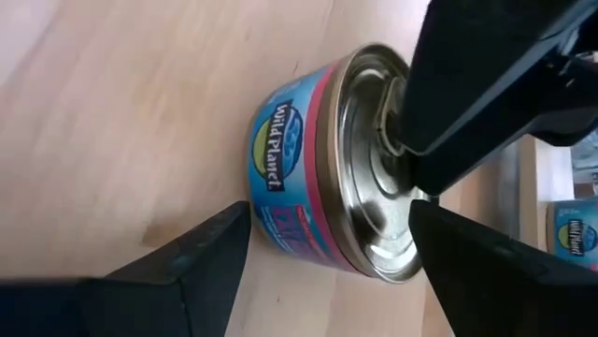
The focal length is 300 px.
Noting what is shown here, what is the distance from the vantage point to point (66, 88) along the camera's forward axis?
8.7cm

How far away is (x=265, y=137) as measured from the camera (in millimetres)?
113

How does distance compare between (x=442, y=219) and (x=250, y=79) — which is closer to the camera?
(x=442, y=219)

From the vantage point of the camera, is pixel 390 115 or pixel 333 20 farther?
pixel 333 20

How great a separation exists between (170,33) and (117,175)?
2.14 inches

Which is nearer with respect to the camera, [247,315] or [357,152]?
[357,152]

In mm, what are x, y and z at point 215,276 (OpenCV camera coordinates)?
(-21, 27, 76)

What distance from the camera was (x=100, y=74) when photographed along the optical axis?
9.3 cm

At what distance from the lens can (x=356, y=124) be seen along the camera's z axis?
98mm

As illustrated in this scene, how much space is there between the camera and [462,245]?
76 mm

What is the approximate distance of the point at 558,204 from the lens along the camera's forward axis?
11.13 inches

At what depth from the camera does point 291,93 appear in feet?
0.374

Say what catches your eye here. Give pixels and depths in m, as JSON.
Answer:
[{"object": "tin", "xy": [322, 183], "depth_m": 0.091}]

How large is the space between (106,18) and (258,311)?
0.117 m

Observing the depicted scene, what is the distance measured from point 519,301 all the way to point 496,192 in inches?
12.48

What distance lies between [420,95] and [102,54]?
3.90 inches

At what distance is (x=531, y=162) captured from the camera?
27.2cm

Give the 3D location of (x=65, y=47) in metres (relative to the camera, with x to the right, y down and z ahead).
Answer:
(-0.068, -0.035, 0.088)
